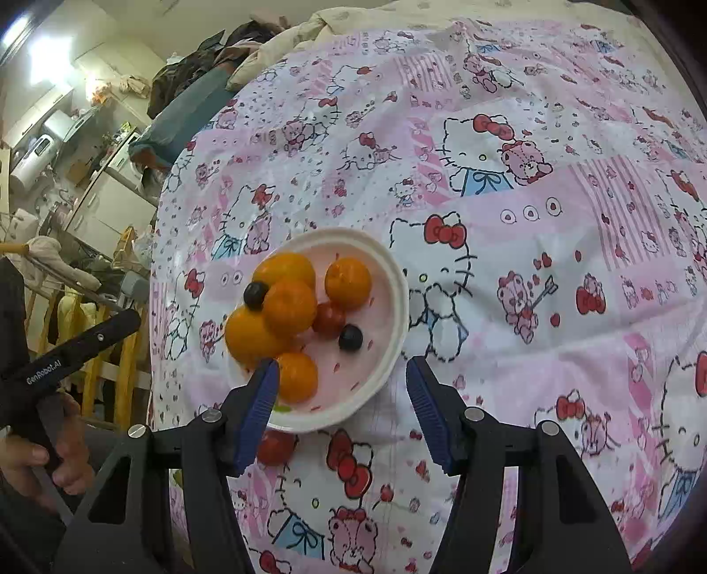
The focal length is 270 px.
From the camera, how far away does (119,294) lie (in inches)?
64.77

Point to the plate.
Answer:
[389,353]

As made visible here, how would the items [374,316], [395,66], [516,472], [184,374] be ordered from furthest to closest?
1. [395,66]
2. [184,374]
3. [374,316]
4. [516,472]

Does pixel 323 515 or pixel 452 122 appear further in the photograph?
pixel 452 122

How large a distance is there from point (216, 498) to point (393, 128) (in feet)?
1.24

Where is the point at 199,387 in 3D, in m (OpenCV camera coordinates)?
(-0.170, 0.111, 0.278)

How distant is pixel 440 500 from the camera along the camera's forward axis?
0.436ft

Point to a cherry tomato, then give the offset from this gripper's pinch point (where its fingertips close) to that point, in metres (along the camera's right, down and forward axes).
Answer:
(329, 320), offset (-0.012, -0.014, 0.100)

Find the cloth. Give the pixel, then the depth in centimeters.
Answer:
(553,265), 15.9 centimeters

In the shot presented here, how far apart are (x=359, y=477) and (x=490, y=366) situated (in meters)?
0.13

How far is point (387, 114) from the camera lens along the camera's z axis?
29.9 centimetres

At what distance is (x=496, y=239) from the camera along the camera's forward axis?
0.19 m

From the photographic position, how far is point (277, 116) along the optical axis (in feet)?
1.40

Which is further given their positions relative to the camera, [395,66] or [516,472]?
[395,66]

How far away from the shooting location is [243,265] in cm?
32.3

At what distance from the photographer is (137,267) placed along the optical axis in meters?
1.63

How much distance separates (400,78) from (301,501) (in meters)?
0.53

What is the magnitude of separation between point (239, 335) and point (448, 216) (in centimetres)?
21.2

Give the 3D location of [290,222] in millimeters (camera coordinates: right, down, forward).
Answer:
(-61, -86, 314)

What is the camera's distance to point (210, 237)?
0.37 metres
